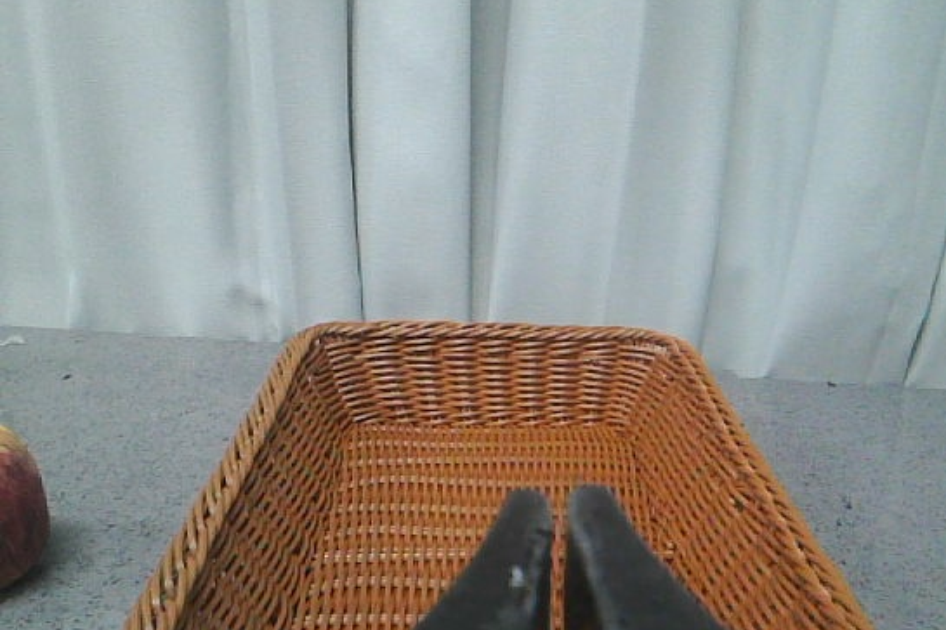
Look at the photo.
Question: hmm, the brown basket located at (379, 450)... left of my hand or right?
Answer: left

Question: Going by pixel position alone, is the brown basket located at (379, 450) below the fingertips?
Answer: no

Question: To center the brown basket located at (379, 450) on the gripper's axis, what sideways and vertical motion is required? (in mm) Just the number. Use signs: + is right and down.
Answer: (-96, 154)

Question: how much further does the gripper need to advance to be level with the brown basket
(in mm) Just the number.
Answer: 341

